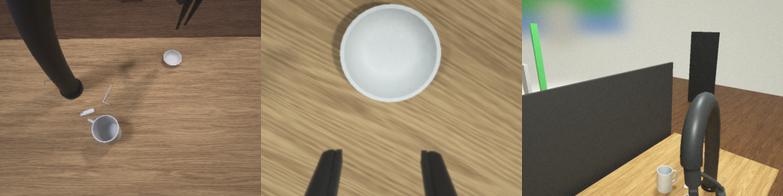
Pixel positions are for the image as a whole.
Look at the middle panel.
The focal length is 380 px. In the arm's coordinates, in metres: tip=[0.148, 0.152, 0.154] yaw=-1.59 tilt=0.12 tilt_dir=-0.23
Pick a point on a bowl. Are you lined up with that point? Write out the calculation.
Bowl: pixel (390, 52)
Spot straight below the gripper: (376, 40)
Gap right in the picture ≈ 0.011 m
Gap up in the picture ≈ -0.010 m
Picture right, in the arm's axes = (cos(yaw), sin(yaw)) = (cos(-1.59), sin(-1.59)) = (-0.019, -1.000)
Picture up, in the arm's axes = (-sin(yaw), cos(yaw)) = (1.000, -0.019)
Move = gap right × picture right + gap up × picture up = 0.011 × (-0.019, -1.000) + (-0.010) × (1.000, -0.019) = (-0.010, -0.011) m
New position = tip + move = (0.148, 0.152) + (-0.010, -0.011) = (0.138, 0.141) m
Length of the move = √((-0.010)² + (-0.011)²) = 0.015 m
Lined up (within 0.02 m)? 0.015 < 0.02, so yes
